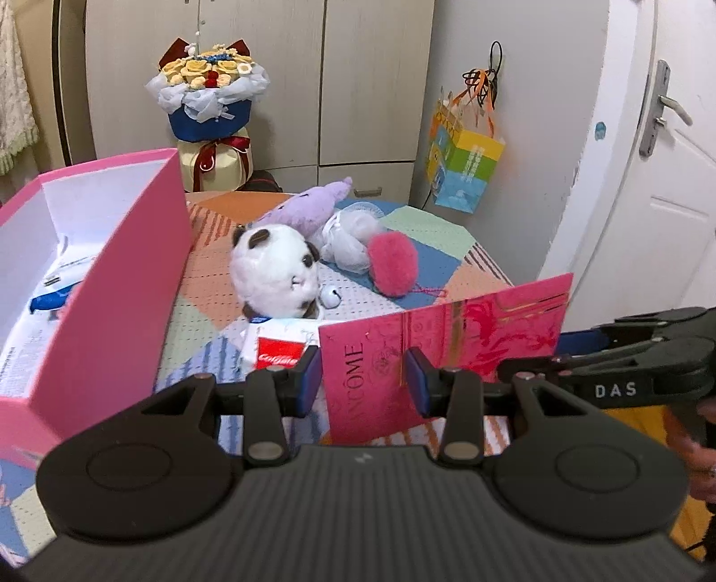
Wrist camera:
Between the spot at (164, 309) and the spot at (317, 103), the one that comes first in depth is the spot at (164, 309).
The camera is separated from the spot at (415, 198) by 126.6 centimetres.
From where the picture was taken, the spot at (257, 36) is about 71.7 centimetres away.
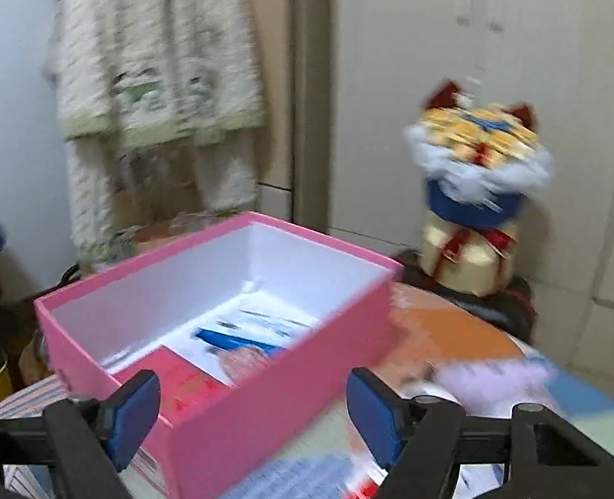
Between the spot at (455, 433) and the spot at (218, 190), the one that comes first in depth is the spot at (455, 433).
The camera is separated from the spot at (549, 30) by 83.0 centimetres.
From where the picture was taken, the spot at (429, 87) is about 101.4 centimetres away.
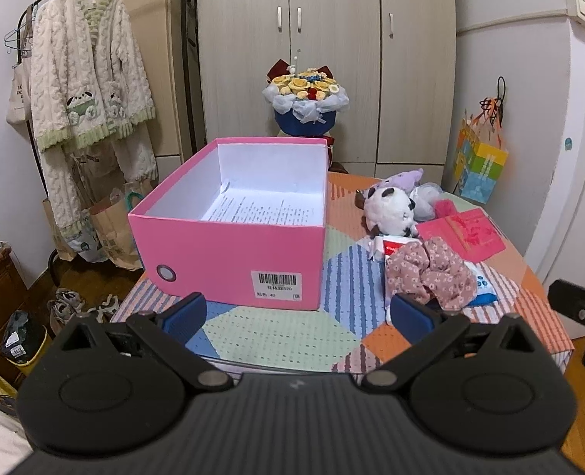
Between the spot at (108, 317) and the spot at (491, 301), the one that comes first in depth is the spot at (491, 301).
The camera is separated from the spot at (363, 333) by 28.2 centimetres.
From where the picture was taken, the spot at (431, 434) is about 4.1 centimetres away.
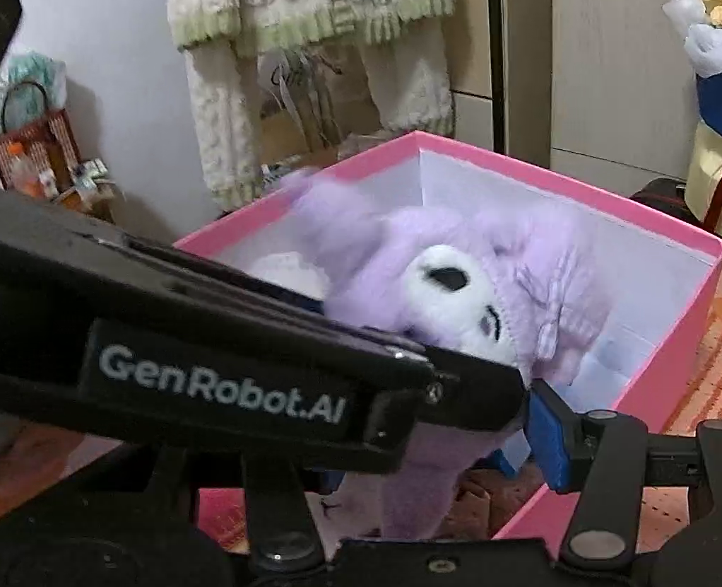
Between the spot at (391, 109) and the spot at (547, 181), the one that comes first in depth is the spot at (547, 181).
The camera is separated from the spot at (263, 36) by 85.3 centimetres.
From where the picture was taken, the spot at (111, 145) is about 135.2 centimetres away.
